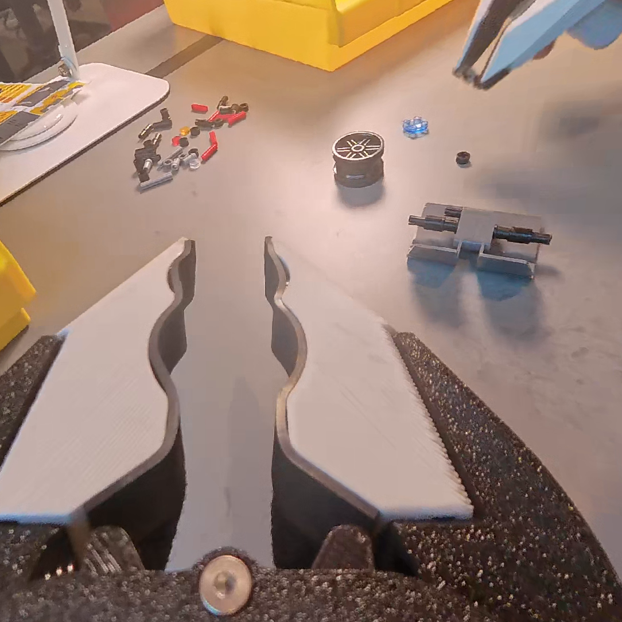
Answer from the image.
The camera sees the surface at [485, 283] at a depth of 23.2 centimeters.
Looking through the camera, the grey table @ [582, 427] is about 18.7 centimeters away.
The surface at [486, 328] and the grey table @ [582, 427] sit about 5.0 centimeters from each other.
